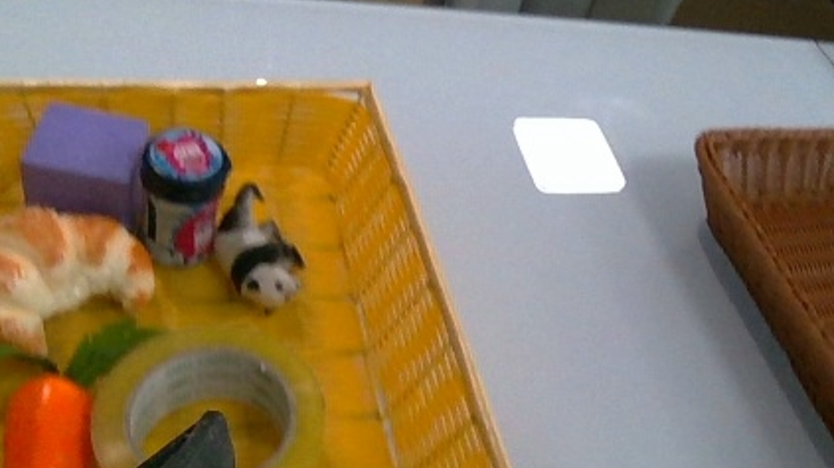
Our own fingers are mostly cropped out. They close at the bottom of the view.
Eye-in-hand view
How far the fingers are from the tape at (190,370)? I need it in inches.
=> About 13.6 in
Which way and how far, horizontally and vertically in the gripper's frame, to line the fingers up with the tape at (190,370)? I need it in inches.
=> 6.0 in to the left / 6.9 in down
